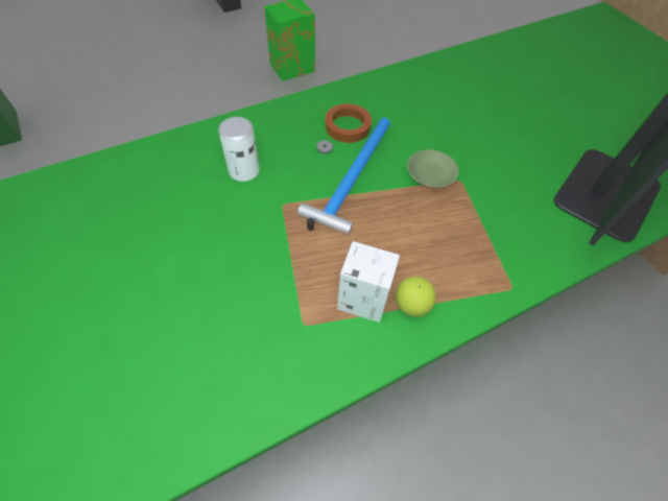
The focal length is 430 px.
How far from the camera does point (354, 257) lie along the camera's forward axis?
26.51 inches

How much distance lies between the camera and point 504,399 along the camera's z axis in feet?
4.26

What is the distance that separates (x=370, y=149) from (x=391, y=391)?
74.4cm

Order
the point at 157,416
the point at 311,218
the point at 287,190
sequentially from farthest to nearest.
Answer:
the point at 287,190 → the point at 311,218 → the point at 157,416

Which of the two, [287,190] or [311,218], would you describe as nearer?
[311,218]

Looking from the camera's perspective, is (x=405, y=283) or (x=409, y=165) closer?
(x=405, y=283)

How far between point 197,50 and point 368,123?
1.62 m

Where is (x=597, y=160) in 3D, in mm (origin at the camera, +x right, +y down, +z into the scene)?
(597, -204, 975)

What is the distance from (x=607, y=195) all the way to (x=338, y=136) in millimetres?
595

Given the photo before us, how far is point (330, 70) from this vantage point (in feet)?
7.09

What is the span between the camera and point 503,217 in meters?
0.89

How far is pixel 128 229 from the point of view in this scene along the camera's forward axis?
0.84m

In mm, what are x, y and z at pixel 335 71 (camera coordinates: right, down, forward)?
(8, -897, 2158)

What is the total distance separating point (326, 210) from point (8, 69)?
7.011 feet

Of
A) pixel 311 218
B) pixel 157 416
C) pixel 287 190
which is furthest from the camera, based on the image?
pixel 287 190

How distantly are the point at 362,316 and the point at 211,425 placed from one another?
296 mm

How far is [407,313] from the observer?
0.73m

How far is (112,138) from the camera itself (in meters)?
1.85

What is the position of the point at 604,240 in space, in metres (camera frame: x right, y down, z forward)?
(0.544, -0.020, 0.865)

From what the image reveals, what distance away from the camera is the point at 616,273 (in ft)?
5.11

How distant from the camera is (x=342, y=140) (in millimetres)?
989

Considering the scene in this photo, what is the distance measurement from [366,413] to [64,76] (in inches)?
81.62
